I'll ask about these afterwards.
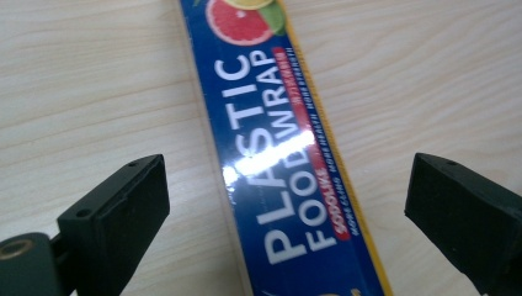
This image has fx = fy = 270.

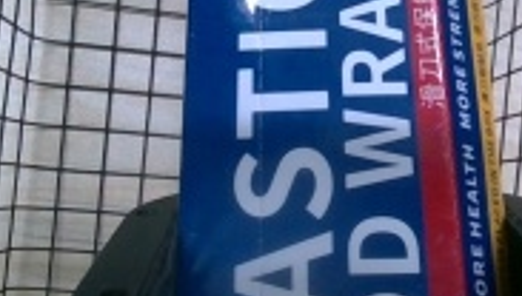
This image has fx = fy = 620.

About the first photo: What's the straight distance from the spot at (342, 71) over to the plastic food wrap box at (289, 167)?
11.7 centimetres
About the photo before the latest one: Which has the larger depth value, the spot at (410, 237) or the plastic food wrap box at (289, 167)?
The spot at (410, 237)
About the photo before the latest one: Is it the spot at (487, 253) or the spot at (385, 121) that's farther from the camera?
The spot at (385, 121)
